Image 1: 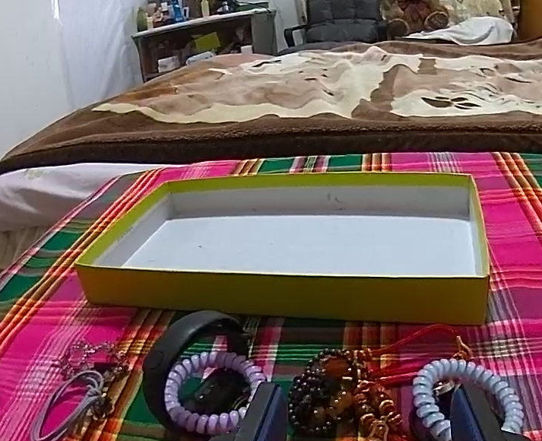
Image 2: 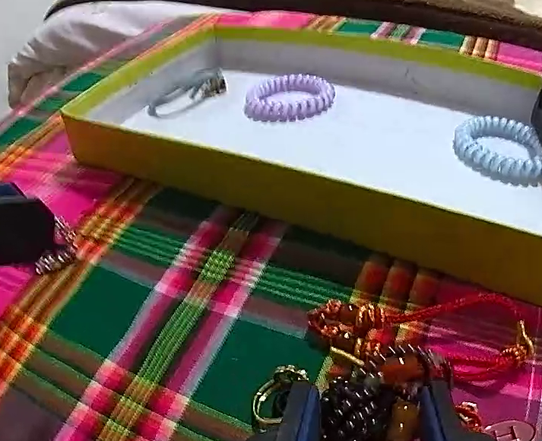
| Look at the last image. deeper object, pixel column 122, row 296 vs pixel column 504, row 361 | pixel column 122, row 296 |
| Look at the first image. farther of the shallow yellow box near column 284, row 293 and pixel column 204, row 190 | pixel column 204, row 190 |
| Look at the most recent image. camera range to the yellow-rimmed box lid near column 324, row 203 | 179mm |
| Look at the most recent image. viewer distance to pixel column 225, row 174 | 201mm |
